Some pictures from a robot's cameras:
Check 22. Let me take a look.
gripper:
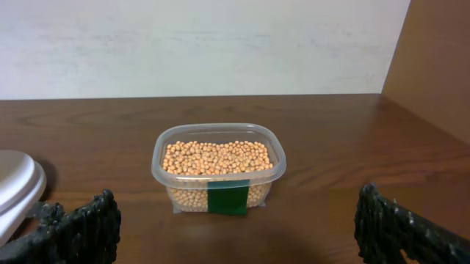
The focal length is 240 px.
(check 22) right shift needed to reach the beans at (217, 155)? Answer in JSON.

{"estimate": false}

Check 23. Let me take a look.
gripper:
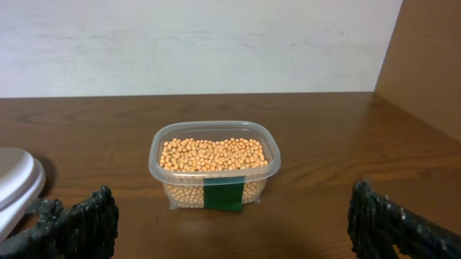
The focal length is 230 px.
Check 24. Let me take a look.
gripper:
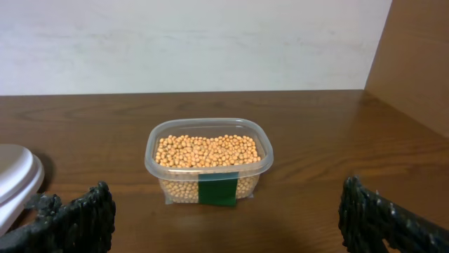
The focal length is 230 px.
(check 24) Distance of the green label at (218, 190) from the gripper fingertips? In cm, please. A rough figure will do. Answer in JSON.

{"estimate_cm": 19}

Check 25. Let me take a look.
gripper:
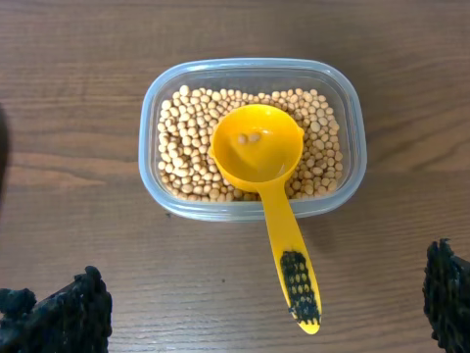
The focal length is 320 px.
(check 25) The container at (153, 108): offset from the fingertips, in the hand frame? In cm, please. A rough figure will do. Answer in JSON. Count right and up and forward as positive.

{"right_cm": -8, "up_cm": 2, "forward_cm": 16}

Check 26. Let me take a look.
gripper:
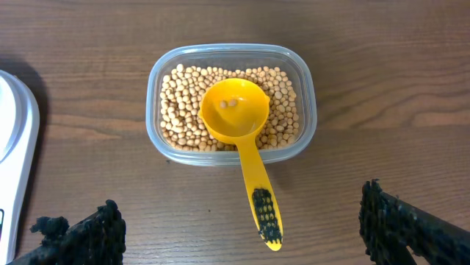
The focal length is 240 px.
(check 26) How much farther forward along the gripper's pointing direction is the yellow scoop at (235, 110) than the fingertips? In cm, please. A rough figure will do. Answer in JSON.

{"estimate_cm": 17}

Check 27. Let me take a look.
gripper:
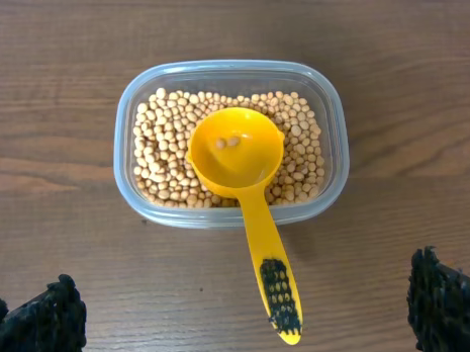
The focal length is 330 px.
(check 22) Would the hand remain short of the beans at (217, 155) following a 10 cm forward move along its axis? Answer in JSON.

{"estimate": true}

